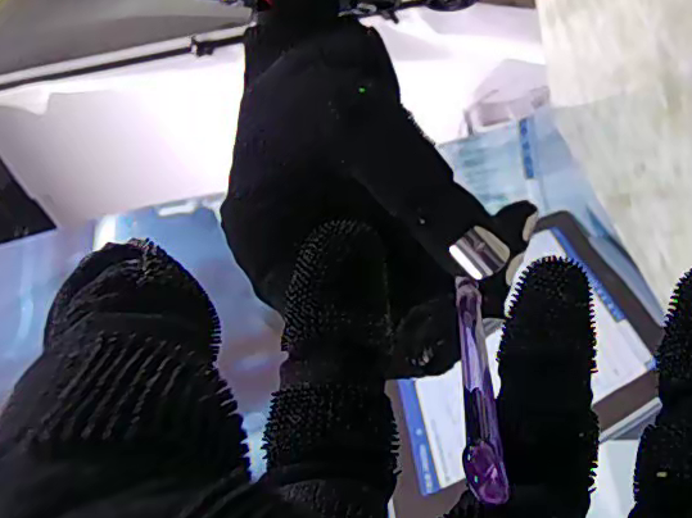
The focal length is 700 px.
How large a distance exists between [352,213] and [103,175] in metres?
3.052

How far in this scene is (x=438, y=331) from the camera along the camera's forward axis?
195 mm

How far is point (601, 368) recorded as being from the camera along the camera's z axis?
0.805 metres

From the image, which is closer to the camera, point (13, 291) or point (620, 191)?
point (620, 191)

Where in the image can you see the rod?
(478, 389)

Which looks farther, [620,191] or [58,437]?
[620,191]

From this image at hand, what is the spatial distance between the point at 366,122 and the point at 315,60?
36mm

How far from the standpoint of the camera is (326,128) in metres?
0.211

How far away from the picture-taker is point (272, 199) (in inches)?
8.57

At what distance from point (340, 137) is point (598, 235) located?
2.809 feet

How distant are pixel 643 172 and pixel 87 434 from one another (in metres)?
0.667

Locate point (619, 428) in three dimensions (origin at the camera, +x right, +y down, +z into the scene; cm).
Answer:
(30.5, 19.0, 73.9)

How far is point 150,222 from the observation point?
1.415 meters

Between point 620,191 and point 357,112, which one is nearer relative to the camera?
point 357,112

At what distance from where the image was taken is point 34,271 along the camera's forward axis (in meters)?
1.494

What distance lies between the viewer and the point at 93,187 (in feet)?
10.283

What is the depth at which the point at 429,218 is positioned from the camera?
0.192m

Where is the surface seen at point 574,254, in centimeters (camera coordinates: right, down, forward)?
(32.9, -0.7, 96.7)
